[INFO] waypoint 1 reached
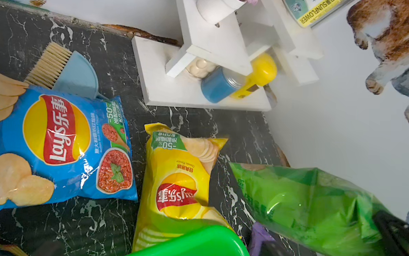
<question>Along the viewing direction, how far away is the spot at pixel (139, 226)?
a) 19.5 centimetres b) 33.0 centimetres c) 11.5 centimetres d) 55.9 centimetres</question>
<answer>b</answer>
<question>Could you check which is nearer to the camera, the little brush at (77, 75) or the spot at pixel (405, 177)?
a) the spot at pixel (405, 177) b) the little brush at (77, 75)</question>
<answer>b</answer>
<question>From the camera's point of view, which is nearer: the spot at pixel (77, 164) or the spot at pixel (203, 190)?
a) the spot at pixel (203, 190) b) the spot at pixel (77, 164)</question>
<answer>b</answer>
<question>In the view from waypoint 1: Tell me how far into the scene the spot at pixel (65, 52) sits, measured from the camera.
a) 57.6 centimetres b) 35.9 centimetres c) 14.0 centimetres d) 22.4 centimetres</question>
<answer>b</answer>
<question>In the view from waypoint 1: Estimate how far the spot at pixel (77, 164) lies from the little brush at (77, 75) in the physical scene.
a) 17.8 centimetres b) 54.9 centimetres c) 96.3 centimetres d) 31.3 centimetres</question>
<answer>a</answer>
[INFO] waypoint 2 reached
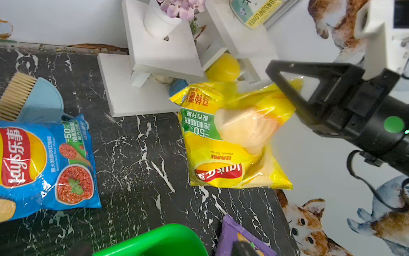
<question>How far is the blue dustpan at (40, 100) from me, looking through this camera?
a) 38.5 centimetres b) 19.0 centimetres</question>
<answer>a</answer>
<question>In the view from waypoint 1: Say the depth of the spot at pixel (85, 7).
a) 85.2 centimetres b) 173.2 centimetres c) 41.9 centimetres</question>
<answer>c</answer>
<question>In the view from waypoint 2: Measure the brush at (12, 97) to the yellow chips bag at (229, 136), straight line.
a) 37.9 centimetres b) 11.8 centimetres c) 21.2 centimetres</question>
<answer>a</answer>
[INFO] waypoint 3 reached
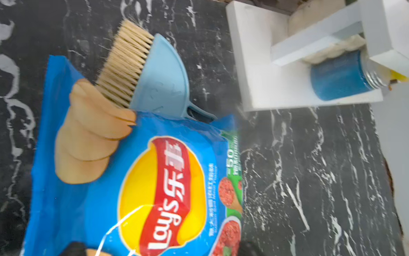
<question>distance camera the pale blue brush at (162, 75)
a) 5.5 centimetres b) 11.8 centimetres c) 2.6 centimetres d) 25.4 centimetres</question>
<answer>d</answer>
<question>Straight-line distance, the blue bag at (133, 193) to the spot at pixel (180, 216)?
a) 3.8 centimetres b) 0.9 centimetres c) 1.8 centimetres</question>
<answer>a</answer>
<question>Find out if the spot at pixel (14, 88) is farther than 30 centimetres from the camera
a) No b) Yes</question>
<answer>a</answer>
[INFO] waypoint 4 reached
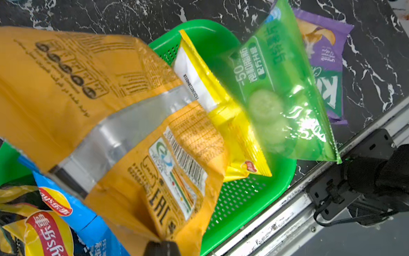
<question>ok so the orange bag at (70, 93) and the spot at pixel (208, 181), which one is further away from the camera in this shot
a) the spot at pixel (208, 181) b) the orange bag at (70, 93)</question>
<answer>a</answer>
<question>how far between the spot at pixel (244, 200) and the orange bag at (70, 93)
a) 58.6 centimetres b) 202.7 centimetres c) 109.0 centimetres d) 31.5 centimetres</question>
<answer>d</answer>
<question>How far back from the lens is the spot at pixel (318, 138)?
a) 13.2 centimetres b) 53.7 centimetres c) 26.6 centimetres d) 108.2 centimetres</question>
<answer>c</answer>
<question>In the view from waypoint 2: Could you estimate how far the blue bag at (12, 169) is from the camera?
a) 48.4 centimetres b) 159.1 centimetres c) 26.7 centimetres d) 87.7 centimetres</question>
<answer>c</answer>
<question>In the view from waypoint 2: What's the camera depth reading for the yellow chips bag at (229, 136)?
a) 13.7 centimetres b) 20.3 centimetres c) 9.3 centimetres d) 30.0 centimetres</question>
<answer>d</answer>
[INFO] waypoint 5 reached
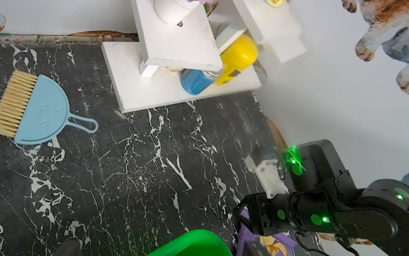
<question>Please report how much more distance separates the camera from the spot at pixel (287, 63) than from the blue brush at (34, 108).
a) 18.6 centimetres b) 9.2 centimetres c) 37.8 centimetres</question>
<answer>c</answer>
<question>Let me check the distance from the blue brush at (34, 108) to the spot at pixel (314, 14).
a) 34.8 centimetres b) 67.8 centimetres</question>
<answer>b</answer>
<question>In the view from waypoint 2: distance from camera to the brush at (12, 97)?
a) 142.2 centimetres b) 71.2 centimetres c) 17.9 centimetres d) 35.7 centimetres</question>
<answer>d</answer>
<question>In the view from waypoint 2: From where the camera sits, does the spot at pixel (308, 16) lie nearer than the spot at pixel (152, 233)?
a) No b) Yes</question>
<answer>a</answer>
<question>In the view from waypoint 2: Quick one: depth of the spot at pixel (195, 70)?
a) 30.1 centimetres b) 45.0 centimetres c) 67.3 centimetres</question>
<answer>b</answer>
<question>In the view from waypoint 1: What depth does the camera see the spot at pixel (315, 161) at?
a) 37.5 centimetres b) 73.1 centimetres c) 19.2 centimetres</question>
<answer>b</answer>
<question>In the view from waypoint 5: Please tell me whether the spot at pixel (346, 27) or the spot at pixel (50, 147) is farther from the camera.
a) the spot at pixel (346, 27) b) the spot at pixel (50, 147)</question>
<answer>a</answer>
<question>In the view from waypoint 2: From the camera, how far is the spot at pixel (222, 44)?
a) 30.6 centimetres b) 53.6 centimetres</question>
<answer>b</answer>
